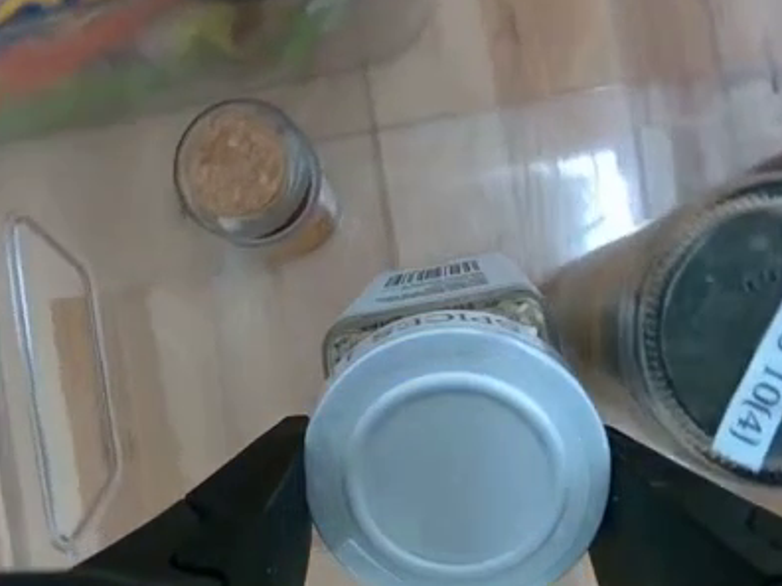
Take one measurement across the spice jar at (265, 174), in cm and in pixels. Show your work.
Actual size ≈ 3.7 cm
Opposite edges: (210, 229), (304, 136)
Size in pixels = √((304 - 210)² + (229 - 136)²) = 132 px
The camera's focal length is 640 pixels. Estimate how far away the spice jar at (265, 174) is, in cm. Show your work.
Depth = focal length × actual size / size in pixels = 640 × 3.7 / 132 = 17.9 cm
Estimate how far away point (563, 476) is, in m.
0.09
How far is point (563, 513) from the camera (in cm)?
9.1
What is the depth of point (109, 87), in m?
0.22
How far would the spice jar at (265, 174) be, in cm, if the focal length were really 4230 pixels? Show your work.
Depth = focal length × actual size / size in pixels = 4230 × 3.7 / 132 = 118.6 cm
